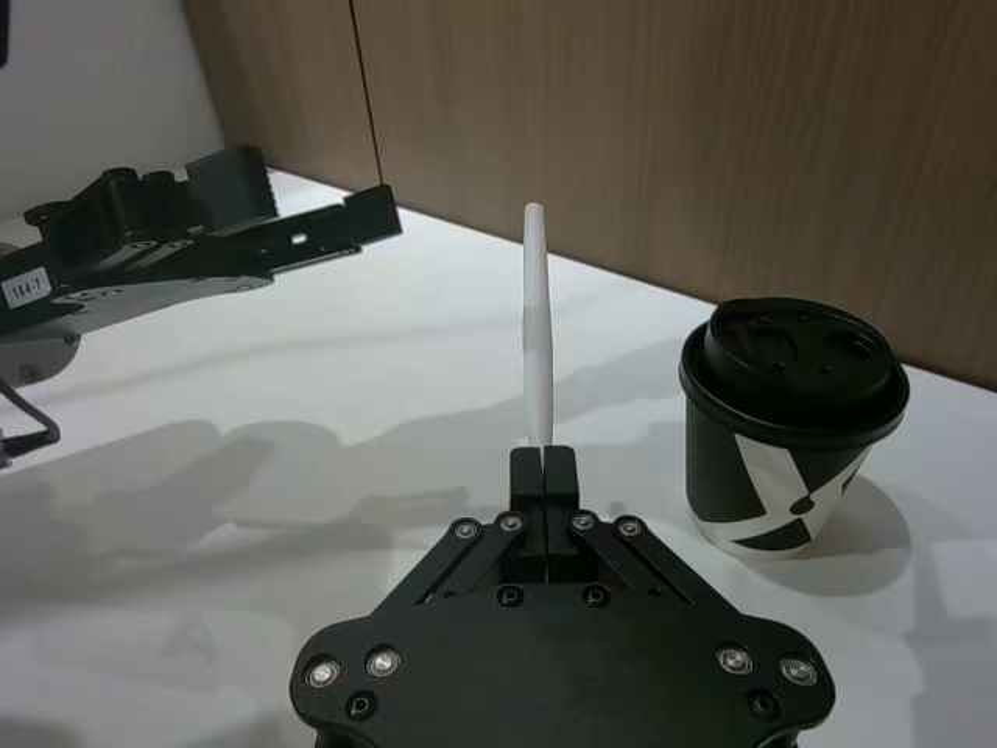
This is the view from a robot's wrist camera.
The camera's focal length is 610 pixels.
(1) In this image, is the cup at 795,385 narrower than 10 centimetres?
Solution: yes
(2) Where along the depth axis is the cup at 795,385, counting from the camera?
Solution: 23.7 centimetres
